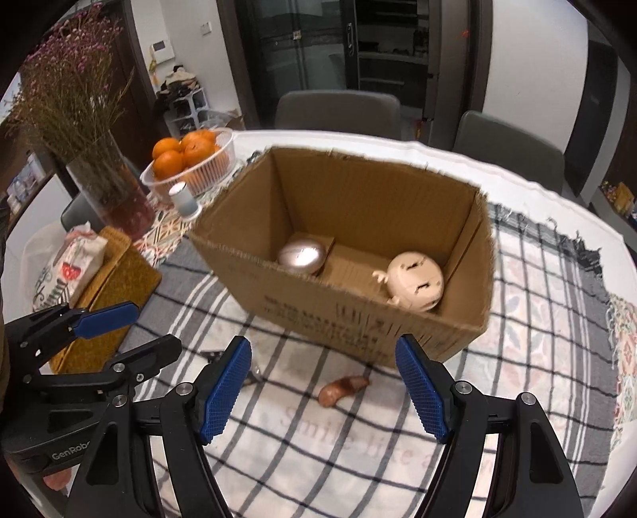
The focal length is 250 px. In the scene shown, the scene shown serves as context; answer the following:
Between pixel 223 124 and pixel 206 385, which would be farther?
pixel 223 124

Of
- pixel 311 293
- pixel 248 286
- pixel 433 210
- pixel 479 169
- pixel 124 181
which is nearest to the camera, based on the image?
pixel 311 293

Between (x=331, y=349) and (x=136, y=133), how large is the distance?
1.964 m

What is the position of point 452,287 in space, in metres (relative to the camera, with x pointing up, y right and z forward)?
(-0.014, 0.138, 0.236)

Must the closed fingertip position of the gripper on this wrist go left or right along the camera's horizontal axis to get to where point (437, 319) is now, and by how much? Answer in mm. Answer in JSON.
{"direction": "right", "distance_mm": 62}

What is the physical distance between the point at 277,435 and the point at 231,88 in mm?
1923

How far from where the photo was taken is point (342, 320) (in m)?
0.175

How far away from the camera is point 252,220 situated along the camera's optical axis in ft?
0.867

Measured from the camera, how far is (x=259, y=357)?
0.271 meters

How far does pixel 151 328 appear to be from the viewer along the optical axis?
0.988 ft

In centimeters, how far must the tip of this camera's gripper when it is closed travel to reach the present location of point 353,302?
3.0

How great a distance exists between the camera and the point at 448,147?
1.358 meters

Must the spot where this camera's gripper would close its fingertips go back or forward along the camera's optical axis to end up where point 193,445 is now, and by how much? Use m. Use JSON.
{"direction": "back", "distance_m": 0.082}

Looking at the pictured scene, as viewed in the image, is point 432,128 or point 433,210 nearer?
point 433,210

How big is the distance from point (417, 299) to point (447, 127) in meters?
1.576

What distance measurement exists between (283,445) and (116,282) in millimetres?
314

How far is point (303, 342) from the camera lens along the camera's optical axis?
0.911ft

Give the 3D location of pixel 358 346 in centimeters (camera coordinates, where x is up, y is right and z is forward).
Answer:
(-6.6, 3.3, 21.6)

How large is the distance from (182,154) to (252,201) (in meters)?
0.336

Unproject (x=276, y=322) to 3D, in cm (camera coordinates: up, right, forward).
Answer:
(-5.5, -5.3, 27.6)

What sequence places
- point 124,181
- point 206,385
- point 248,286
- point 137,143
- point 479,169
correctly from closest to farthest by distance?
point 206,385
point 248,286
point 124,181
point 479,169
point 137,143

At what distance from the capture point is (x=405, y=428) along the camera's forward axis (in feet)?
0.686

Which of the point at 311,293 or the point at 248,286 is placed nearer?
the point at 311,293

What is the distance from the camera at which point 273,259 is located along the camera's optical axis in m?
0.332

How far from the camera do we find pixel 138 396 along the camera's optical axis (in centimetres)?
24.0

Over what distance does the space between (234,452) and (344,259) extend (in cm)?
27.9

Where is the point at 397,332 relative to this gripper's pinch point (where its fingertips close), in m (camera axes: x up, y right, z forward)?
(-0.001, 0.048, 0.023)
